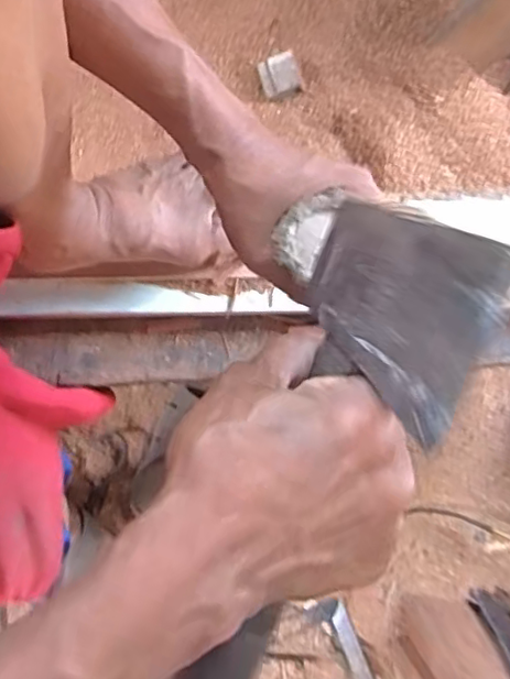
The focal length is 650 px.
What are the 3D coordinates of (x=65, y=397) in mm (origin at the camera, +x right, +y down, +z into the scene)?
(-171, 50, 588)

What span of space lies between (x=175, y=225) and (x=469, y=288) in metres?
0.322

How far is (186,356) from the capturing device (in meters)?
0.643

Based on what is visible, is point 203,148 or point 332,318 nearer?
point 332,318

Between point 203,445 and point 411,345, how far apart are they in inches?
3.56

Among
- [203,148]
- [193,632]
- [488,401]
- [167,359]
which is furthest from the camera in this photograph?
[488,401]

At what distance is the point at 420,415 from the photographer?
0.244m

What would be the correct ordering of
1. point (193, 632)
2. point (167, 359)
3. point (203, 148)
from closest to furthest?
1. point (193, 632)
2. point (203, 148)
3. point (167, 359)

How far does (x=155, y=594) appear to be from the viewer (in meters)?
0.264

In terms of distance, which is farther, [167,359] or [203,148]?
[167,359]

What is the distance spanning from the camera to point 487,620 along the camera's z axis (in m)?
1.184

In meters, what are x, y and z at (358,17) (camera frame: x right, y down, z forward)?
(0.153, -0.467, 0.892)

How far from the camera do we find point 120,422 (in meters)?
1.203

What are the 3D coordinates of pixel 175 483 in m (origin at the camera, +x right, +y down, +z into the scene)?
(-0.033, 0.055, 0.274)

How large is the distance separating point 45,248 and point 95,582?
27.0 cm

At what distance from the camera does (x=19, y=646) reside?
26.4 cm

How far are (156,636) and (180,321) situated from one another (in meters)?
0.394

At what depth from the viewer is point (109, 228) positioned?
49.3 centimetres

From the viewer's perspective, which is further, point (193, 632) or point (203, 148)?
point (203, 148)

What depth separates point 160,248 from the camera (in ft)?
1.696

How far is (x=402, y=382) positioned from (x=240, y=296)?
367mm

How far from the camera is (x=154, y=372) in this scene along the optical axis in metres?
0.640

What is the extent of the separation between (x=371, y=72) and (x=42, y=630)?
87.4 centimetres
